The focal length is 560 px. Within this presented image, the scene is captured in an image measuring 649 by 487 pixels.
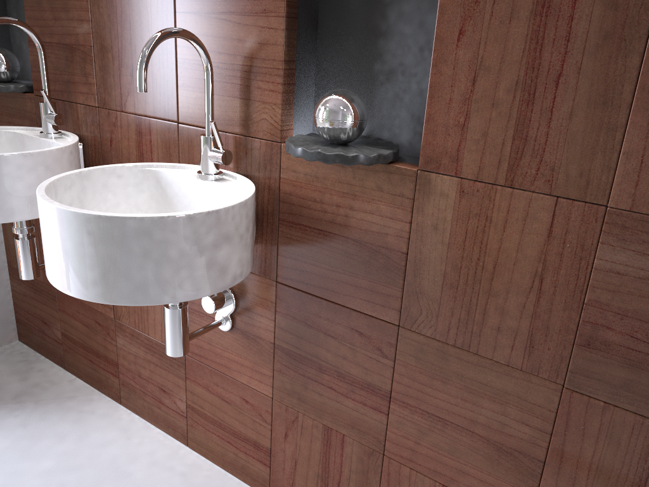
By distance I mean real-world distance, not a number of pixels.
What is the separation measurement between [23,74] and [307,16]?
4.02 feet

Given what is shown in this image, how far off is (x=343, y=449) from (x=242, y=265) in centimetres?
51

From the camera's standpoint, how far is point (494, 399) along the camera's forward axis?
3.40ft

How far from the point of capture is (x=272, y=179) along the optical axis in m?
1.21

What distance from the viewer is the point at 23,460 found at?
1.58m

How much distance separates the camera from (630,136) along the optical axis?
80cm

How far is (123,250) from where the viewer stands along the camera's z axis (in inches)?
37.6

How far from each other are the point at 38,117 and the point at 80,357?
0.80m

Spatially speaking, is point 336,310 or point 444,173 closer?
point 444,173

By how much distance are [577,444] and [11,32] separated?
2.02m

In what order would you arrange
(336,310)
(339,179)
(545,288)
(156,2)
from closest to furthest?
(545,288)
(339,179)
(336,310)
(156,2)

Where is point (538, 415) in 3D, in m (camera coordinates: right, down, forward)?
(0.38, 0.30, 0.99)

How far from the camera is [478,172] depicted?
95 centimetres

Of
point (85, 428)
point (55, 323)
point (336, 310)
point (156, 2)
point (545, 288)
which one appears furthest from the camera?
point (55, 323)

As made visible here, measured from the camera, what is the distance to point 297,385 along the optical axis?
52.4 inches

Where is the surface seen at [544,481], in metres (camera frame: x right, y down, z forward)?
(0.40, 0.43, 1.02)

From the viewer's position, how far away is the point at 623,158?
2.67 feet

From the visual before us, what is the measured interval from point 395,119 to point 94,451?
128 centimetres

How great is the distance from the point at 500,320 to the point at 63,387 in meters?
1.55

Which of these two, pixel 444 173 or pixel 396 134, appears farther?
pixel 396 134

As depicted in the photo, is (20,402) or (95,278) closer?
(95,278)

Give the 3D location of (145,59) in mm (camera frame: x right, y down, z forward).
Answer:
(-330, -338, 1035)

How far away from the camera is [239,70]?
46.9 inches
